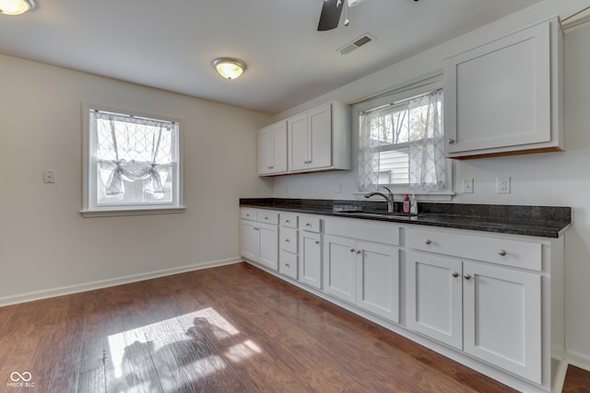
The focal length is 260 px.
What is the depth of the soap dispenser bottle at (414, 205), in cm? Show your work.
Edges: (413, 193), (413, 214)
Physical size ≈ 19.4 cm
Apparent size = 214 − 193 = 21 px
Depth = focal length × physical size ÷ apparent size = 260 × 19.4 ÷ 21 = 240.2 cm
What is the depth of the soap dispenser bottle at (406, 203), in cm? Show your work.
Edges: (406, 193), (406, 213)
Physical size ≈ 18.8 cm
Apparent size = 213 − 193 = 20 px
Depth = focal length × physical size ÷ apparent size = 260 × 18.8 ÷ 20 = 244.4 cm
